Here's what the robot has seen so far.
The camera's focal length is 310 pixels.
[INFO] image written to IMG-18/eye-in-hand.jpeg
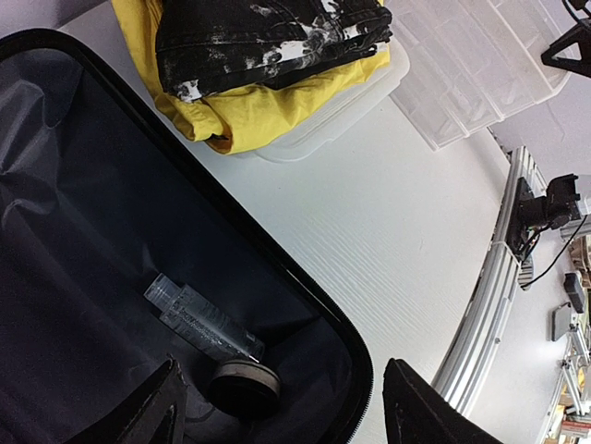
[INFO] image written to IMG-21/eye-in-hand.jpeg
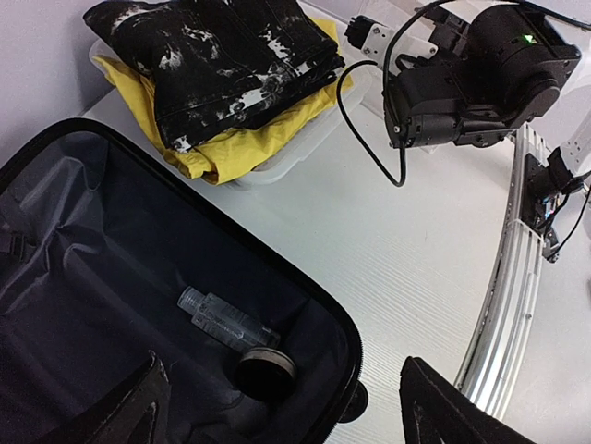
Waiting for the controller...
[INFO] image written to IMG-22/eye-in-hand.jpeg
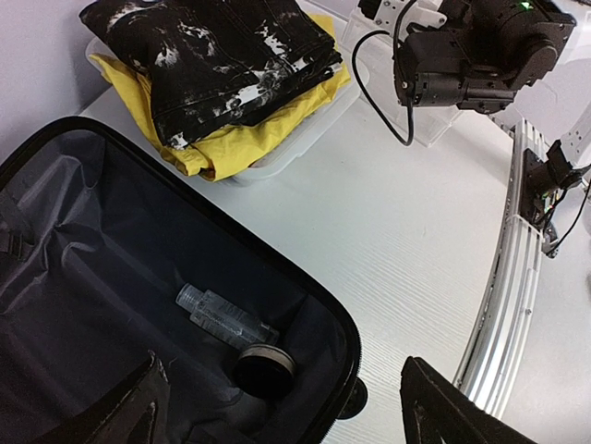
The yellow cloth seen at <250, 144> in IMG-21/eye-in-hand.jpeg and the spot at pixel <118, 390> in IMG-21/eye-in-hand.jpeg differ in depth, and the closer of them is the spot at pixel <118, 390> in IMG-21/eye-in-hand.jpeg.
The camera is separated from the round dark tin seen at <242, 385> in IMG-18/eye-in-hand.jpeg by 0.23 m.
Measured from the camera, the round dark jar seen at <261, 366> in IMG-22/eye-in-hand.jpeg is 0.28 m away.
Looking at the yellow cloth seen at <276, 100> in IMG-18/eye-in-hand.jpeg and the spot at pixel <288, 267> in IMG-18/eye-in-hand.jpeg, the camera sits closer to the spot at pixel <288, 267> in IMG-18/eye-in-hand.jpeg.
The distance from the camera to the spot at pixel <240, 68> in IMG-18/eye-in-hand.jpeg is 0.19 m.
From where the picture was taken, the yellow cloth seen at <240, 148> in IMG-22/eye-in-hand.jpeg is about 0.30 m away.
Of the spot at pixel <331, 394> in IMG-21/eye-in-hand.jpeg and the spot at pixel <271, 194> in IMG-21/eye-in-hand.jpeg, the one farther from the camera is the spot at pixel <271, 194> in IMG-21/eye-in-hand.jpeg.
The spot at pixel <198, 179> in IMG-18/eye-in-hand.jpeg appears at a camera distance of 0.20 m.
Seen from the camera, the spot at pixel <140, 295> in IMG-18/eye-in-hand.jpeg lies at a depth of 0.25 m.
